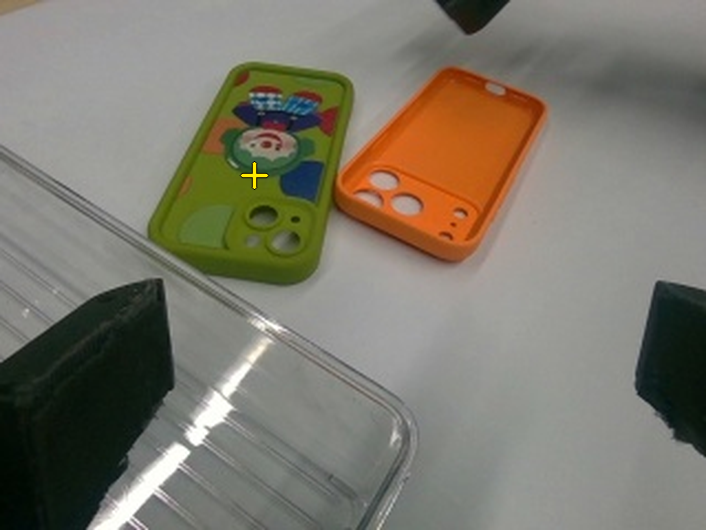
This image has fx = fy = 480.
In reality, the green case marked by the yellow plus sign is 3.0 inches wide.
